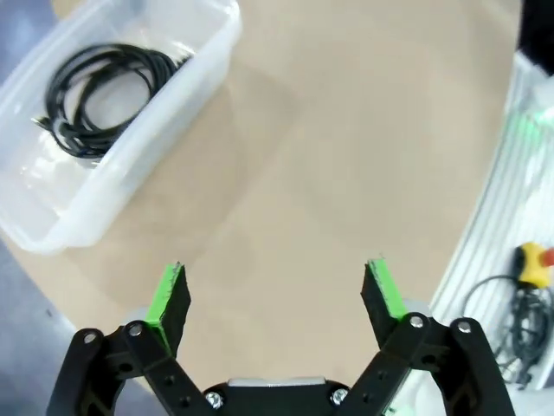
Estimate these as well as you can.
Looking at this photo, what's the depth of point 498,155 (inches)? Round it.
~23 inches

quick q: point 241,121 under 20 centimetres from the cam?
no

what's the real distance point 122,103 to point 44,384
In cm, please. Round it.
~149 centimetres

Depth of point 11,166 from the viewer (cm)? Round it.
~31 centimetres

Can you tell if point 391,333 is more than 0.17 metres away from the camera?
no

